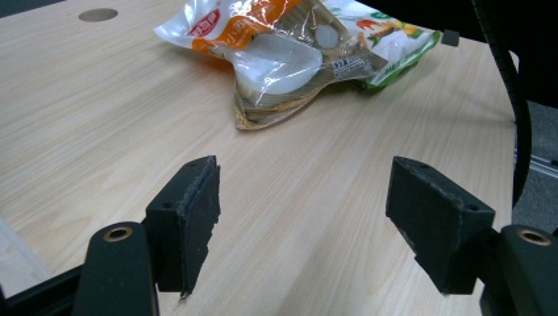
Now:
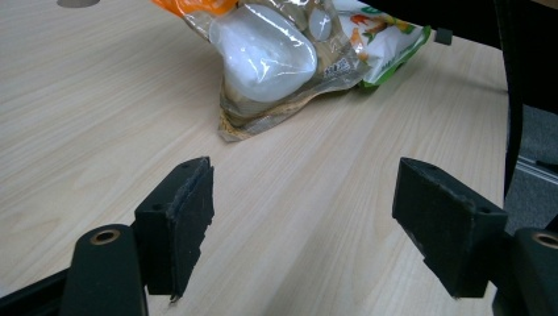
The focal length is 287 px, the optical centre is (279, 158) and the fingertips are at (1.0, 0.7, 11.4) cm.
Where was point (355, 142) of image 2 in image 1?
[366, 142]
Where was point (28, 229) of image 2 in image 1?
[63, 227]
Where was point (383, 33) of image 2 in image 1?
[389, 37]
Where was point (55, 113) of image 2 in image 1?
[82, 121]
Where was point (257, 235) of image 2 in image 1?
[274, 230]
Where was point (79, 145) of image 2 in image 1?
[105, 149]
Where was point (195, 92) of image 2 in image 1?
[210, 98]
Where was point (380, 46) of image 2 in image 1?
[385, 50]
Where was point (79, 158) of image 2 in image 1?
[106, 161]
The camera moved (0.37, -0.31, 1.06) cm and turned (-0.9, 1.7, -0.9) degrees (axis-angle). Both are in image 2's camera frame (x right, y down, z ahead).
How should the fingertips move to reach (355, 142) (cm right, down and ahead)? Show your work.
Same point in image 1: (366, 142)
Lens distortion: small
With the camera's turn undone = (366, 142) rotated by (0.9, -1.7, 0.9) degrees = (357, 139)
Parallax in y = 139 - 142 = -3 px, too small to triangulate
Depth by eye: about 23.3 cm
Right of the camera = (x - centre x) * depth / focal length = (355 - 279) * 23.3 / 287 = 6.2 cm
Down from the camera = (y - centre y) * depth / focal length = (142 - 158) * 23.3 / 287 = -1.3 cm
From the fingertips = (right, down, depth) - fingertips = (6.2, -1.3, 23.3) - (1.0, 0.7, 11.4) = (5.2, -2.0, 11.9) cm
Between the fingers? no
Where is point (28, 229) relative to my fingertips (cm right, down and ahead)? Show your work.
Same point in image 1: (63, 227)
Lens distortion: small
With the camera's turn undone = (63, 227) rotated by (0.9, -1.7, 0.9) degrees = (49, 220)
Parallax in x = 49 - 28 = 21 px
Pixels from centre = 49 - 279 = -230 px
Depth = (focal length * move right - pixels from centre * move ahead) / parallax = (287 * 0.37 - (-230) * 1.06) / 21 = (106.19 - (-243.8)) / 21 = 349.99 / 21 = 16.7 cm
Right of the camera: about -14.8 cm
Down from the camera: about 4.2 cm
From the fingertips = (right, down, depth) - fingertips = (-14.8, 4.2, 16.7) - (1.0, 0.7, 11.4) = (-15.8, 3.5, 5.3) cm
Between the fingers? no
